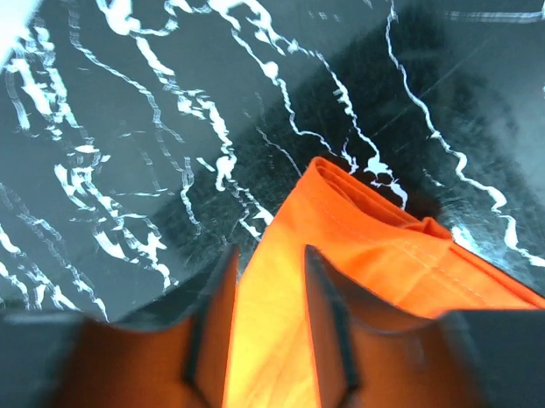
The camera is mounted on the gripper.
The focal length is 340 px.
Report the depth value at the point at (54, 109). 223 mm.
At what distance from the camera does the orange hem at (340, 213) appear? 151 mm.
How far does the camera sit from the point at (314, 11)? 153 mm.
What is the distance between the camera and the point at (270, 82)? 170 mm.
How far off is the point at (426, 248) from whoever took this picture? 147 mm.
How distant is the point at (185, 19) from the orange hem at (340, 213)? 125 mm.
